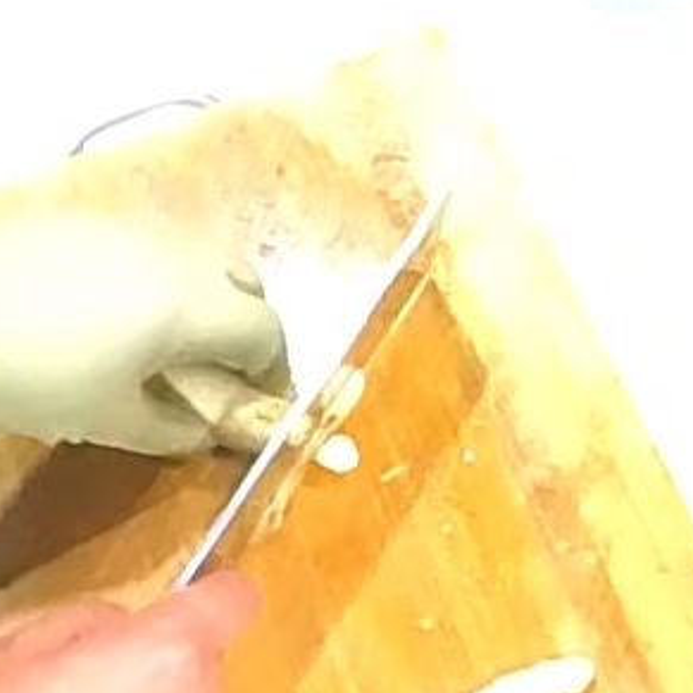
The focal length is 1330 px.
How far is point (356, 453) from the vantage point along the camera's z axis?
511 millimetres

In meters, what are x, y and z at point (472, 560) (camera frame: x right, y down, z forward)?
(0.048, 0.081, 0.504)

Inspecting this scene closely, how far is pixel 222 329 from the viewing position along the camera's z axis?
457mm

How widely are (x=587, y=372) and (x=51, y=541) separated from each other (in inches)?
8.61

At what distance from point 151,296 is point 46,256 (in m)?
0.038

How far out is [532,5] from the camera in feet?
1.991

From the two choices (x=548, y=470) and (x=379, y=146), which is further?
(x=379, y=146)

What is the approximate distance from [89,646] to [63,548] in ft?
0.467

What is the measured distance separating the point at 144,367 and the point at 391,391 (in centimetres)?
11.7

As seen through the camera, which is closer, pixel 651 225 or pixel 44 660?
pixel 44 660

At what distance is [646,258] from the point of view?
1.886 ft

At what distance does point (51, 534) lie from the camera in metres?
0.521

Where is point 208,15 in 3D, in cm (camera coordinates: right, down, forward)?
(-6.6, -15.8, 63.3)

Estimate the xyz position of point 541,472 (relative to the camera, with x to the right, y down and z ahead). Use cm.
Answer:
(7.5, 4.8, 51.3)

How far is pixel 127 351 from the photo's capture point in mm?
441

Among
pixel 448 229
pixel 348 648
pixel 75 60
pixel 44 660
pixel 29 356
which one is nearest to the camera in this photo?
pixel 44 660

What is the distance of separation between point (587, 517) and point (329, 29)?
10.34 inches

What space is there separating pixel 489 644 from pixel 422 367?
110mm

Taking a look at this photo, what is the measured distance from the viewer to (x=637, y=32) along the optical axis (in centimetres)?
60.3

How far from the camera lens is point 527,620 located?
1.620 ft

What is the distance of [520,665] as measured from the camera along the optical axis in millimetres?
488

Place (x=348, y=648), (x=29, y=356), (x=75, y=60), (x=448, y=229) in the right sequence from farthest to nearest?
(x=75, y=60) > (x=448, y=229) > (x=348, y=648) > (x=29, y=356)

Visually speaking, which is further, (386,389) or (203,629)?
(386,389)
